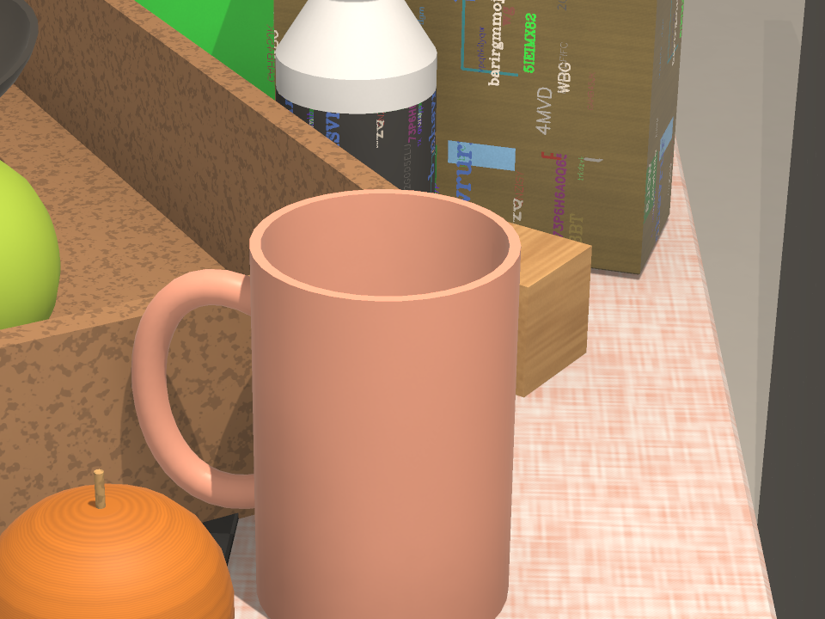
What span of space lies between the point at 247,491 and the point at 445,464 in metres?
0.073

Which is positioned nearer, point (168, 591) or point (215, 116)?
point (168, 591)

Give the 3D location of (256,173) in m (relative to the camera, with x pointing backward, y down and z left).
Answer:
(-0.804, -0.048, 0.055)

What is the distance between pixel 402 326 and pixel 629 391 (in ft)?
0.660

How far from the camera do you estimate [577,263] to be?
0.774 metres

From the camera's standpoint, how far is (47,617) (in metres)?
0.564

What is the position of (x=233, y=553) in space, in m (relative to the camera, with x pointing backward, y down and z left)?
(-0.677, 0.072, 0.053)

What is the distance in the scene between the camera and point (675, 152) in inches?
37.94

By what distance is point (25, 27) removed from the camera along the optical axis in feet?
2.834

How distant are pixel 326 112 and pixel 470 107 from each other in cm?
7.1

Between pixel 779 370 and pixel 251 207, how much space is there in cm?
124.8

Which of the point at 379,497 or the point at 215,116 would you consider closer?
the point at 379,497

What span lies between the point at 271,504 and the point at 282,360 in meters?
0.047

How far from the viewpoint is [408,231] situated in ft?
2.132

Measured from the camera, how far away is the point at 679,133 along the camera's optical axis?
3138 millimetres

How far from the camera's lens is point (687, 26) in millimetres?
3543

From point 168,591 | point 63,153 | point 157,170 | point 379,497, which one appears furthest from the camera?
point 63,153

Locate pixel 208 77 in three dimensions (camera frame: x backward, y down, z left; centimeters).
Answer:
(-82.4, -8.3, 7.3)

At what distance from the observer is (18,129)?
0.970m

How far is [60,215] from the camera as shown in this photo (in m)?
0.890

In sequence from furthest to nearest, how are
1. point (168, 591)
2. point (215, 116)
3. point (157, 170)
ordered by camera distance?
point (157, 170) → point (215, 116) → point (168, 591)

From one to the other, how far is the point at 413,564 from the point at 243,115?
238mm
